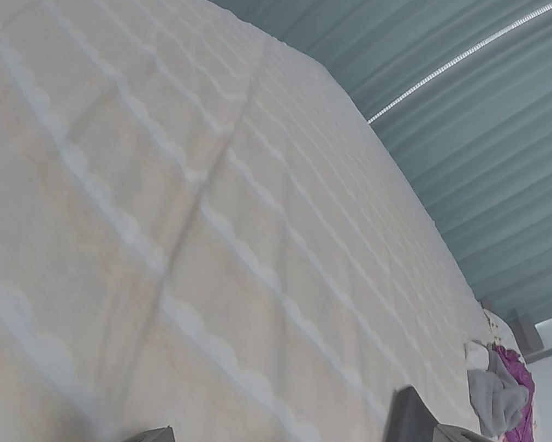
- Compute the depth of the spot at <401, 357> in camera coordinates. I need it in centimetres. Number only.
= 30.1
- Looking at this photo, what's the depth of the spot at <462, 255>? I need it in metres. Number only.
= 1.506
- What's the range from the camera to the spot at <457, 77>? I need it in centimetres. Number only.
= 125.7
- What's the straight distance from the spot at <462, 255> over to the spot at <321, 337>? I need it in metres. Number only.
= 1.689
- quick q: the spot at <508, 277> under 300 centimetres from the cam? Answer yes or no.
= yes
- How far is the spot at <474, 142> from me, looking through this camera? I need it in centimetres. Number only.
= 131.2
